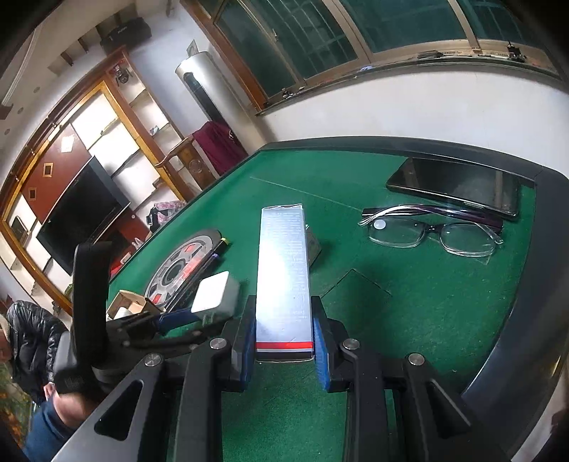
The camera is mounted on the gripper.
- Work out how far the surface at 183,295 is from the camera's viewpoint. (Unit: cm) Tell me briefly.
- Its depth is about 27.8 cm.
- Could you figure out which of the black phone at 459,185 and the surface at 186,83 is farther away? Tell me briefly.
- Probably the surface at 186,83.
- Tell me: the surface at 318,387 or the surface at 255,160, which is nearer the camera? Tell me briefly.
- That's the surface at 318,387.
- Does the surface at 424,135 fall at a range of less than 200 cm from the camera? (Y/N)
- Y
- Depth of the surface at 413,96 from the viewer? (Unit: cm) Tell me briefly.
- Around 67.5 cm.
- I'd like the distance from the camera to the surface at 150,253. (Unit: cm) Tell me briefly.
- The surface at 150,253 sits about 58.2 cm away.
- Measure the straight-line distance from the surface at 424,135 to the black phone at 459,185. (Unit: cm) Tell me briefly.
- The distance is about 92.0 cm.
